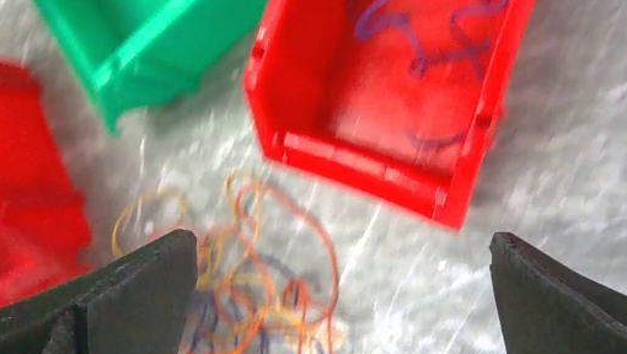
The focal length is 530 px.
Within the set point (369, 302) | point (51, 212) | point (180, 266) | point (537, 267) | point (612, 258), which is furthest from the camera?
point (51, 212)

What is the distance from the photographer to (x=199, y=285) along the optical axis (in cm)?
36.7

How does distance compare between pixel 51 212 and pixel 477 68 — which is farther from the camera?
pixel 51 212

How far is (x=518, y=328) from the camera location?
0.386 ft

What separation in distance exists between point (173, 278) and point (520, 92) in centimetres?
23.0

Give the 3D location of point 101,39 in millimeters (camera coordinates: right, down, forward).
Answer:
(-141, -92, 368)

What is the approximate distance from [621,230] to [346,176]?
0.499 ft

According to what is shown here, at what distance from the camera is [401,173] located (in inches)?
10.77

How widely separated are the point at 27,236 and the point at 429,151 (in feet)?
0.816

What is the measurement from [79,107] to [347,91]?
204 mm

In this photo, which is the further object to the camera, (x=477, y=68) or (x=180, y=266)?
(x=477, y=68)

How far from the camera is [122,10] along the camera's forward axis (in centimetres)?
38.5

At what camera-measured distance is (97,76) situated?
29.4 centimetres

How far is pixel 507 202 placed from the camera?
0.295 meters

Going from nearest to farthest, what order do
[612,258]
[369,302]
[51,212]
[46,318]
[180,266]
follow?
1. [46,318]
2. [180,266]
3. [612,258]
4. [369,302]
5. [51,212]

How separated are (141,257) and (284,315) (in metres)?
0.236

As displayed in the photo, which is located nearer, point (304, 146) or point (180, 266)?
point (180, 266)

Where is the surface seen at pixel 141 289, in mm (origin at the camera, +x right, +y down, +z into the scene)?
(-36, 24, 115)

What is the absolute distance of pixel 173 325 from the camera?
134 millimetres

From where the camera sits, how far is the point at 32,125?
0.392 metres

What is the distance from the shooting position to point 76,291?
0.328ft

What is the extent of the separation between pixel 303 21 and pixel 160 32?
7.3cm

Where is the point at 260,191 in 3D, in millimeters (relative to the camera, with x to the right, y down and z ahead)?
(-34, 9, 350)
